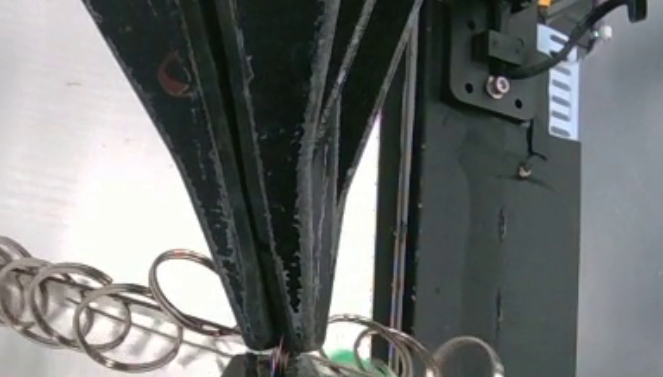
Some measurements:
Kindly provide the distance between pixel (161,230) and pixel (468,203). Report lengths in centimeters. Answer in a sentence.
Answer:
Taking depth into account, pixel (161,230) and pixel (468,203) are 19.2 cm apart.
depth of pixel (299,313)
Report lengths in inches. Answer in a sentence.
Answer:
Looking through the camera, pixel (299,313) is about 4.8 in away.
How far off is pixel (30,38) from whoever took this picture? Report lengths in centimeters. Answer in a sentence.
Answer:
The camera is separated from pixel (30,38) by 33.6 cm.
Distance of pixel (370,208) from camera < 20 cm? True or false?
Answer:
False.
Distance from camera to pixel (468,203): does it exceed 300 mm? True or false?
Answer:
True.
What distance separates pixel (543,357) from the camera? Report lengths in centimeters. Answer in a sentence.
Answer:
The estimated depth of pixel (543,357) from the camera is 46.2 cm.
